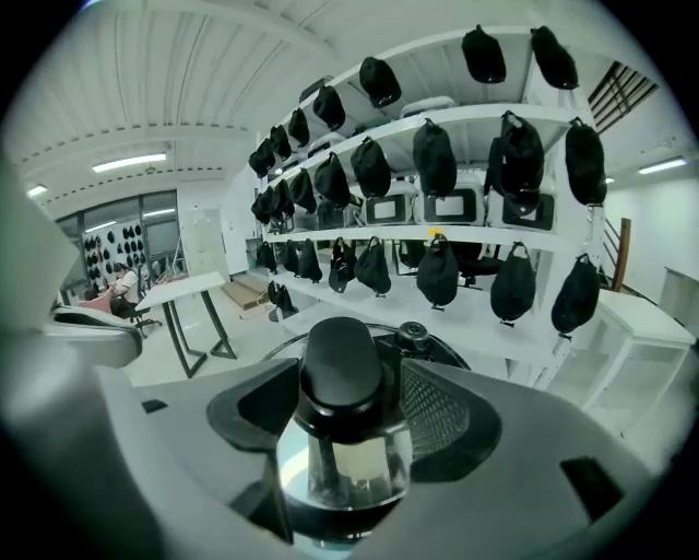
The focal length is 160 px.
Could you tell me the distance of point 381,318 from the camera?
2.495 feet

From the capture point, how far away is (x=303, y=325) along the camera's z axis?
153.7cm

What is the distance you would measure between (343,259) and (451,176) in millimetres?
606

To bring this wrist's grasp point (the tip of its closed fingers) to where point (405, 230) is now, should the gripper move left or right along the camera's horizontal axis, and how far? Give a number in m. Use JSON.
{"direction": "right", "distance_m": 0.230}

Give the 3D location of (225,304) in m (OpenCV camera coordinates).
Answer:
(-2.127, 0.442, 2.487)

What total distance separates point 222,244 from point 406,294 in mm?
4107

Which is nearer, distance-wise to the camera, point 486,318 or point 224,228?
point 486,318

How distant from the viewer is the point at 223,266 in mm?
3333

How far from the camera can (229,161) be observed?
2.682m

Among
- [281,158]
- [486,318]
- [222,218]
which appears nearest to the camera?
[486,318]

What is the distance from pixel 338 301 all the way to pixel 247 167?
4746 millimetres

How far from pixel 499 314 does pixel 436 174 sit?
0.512m

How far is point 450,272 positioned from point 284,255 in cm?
96.6

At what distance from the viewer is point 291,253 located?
3.495 feet

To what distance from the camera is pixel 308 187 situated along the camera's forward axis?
823mm

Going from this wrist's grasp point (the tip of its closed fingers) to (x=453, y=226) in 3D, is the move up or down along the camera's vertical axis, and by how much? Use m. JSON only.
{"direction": "up", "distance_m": 0.229}

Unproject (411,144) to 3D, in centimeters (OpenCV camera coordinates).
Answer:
(29.3, -61.7, 60.7)

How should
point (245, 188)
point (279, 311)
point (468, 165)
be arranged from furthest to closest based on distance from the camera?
point (245, 188) → point (279, 311) → point (468, 165)

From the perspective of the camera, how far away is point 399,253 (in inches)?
80.88

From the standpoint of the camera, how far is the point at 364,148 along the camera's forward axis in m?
0.517

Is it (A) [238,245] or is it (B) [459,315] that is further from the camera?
(A) [238,245]

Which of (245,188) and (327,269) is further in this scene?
(245,188)

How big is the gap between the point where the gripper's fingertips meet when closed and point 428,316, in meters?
0.732

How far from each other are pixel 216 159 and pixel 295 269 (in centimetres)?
371.4

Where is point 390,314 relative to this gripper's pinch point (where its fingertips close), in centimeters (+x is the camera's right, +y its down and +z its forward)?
(21.4, 11.6, 66.3)

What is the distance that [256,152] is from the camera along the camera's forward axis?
103.1 cm

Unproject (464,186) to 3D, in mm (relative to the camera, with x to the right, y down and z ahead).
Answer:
(491, -388, 551)
